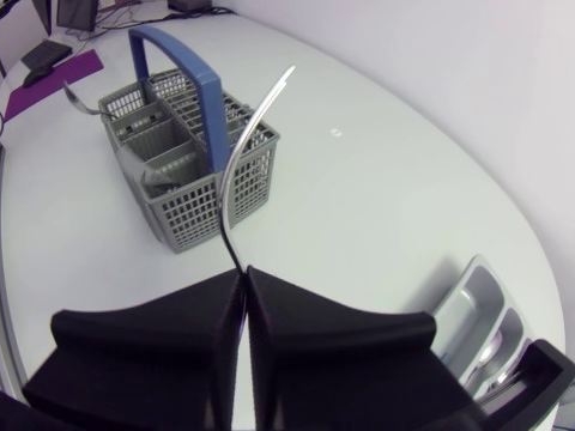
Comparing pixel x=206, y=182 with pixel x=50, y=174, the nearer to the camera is pixel x=206, y=182.
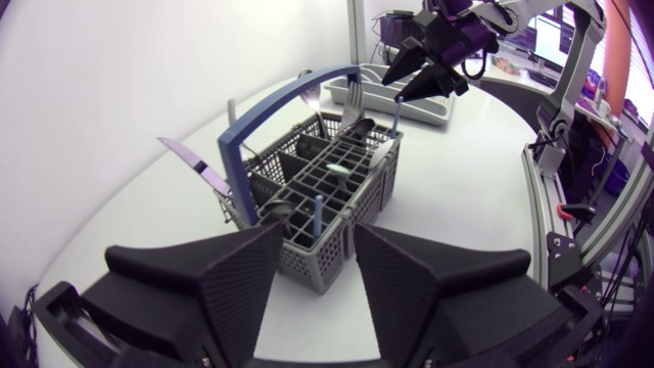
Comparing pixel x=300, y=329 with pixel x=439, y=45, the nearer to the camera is pixel x=300, y=329.
